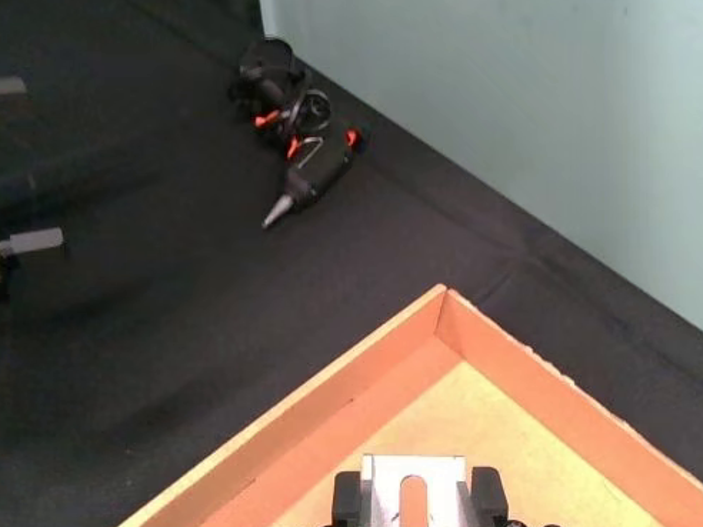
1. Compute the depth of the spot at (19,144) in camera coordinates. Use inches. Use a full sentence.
Along the camera's viewing axis, the spot at (19,144) is 16.4in out.
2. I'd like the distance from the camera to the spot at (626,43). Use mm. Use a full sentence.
The spot at (626,43) appears at a camera distance of 565mm.
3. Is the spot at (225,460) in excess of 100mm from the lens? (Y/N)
Y.
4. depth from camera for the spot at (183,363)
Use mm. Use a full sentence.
From the viewpoint of this photo, the spot at (183,363) is 304mm away.
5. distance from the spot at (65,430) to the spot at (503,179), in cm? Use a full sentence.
The real-world distance between the spot at (65,430) and the spot at (503,179) is approximately 64.9cm.
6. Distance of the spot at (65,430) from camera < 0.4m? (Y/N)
Y.
